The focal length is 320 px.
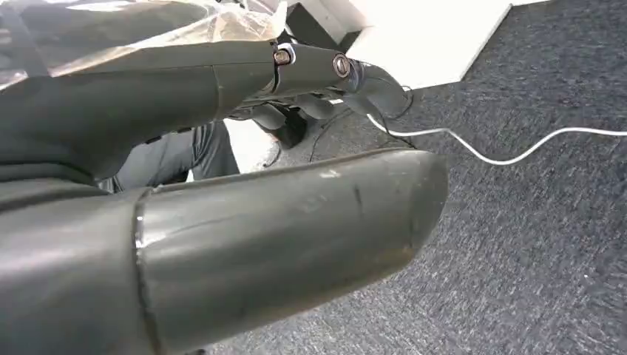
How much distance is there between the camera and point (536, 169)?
61.6 cm

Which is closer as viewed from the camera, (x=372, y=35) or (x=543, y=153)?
(x=543, y=153)

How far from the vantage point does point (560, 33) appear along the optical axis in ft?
2.499

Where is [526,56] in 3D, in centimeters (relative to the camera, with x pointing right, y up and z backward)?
(52.1, 30.8, -78.5)

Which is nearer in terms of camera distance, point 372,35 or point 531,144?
point 531,144

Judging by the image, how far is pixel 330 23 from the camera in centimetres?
144.2

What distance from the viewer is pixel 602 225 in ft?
1.644

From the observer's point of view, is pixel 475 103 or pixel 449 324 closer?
pixel 449 324

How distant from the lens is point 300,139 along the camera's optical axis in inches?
50.47

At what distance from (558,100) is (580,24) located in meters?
0.235

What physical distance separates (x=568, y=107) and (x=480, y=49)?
1.110 feet

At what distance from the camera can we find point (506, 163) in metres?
0.661

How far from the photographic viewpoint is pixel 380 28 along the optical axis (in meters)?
1.337

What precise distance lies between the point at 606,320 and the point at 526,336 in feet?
0.343

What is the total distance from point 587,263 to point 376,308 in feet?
1.247

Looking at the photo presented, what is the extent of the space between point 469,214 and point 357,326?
0.337m

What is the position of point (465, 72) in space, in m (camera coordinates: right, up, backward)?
(0.411, 0.298, -0.883)

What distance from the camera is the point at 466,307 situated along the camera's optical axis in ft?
1.852

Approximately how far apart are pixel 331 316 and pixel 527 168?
532 millimetres

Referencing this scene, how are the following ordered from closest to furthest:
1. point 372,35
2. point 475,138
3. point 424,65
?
point 475,138 → point 424,65 → point 372,35

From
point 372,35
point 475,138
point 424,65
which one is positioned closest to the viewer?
point 475,138

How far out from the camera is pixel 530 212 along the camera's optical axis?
0.579 metres

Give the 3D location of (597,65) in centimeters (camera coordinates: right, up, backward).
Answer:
(58.5, 23.9, -65.7)
